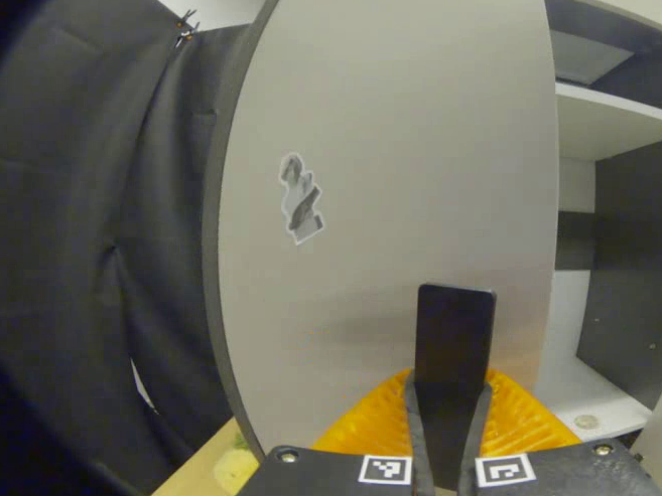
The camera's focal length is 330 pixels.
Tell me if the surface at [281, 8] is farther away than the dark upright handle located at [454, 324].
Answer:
Yes.
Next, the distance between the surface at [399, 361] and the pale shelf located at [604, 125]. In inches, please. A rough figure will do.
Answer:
16
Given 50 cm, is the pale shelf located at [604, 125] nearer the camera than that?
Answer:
Yes.
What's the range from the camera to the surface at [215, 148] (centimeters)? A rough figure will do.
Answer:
28
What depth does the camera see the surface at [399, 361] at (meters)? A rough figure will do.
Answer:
0.20
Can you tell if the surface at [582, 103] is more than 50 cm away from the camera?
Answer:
No.
